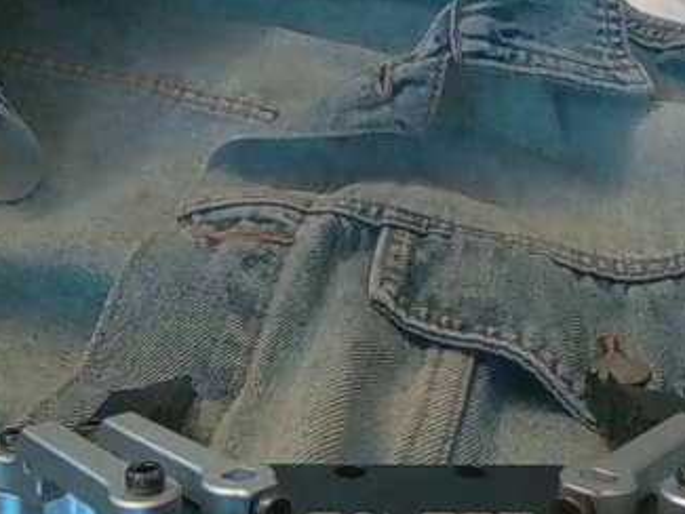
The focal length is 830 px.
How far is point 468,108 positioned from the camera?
1.055ft

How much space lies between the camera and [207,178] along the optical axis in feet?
0.952

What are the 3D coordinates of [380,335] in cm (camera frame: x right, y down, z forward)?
(1.1, 2.2, 24.0)

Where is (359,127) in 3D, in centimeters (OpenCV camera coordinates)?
(0.6, -4.9, 30.6)

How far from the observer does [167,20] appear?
0.347 meters

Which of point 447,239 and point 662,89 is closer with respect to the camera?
point 447,239

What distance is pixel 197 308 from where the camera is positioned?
238mm

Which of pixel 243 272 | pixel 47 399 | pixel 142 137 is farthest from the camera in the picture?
pixel 142 137

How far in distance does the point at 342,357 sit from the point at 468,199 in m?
0.094

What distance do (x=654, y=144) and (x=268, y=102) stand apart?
0.151m

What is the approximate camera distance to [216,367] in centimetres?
22.7

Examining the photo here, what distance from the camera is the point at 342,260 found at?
26.5cm

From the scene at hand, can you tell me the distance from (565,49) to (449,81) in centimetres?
4.8

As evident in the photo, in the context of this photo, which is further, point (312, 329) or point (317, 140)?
point (317, 140)

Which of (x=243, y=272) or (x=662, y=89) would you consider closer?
(x=243, y=272)

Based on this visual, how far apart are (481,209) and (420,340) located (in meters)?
0.070

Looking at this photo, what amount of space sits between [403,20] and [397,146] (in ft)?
0.302

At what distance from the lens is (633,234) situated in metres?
0.282

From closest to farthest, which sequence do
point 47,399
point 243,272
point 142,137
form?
point 47,399, point 243,272, point 142,137

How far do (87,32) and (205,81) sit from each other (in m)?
0.054

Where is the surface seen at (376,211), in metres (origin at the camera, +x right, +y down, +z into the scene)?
(0.012, -0.016, 0.282)

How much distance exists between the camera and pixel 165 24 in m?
0.347

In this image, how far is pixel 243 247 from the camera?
0.259 metres
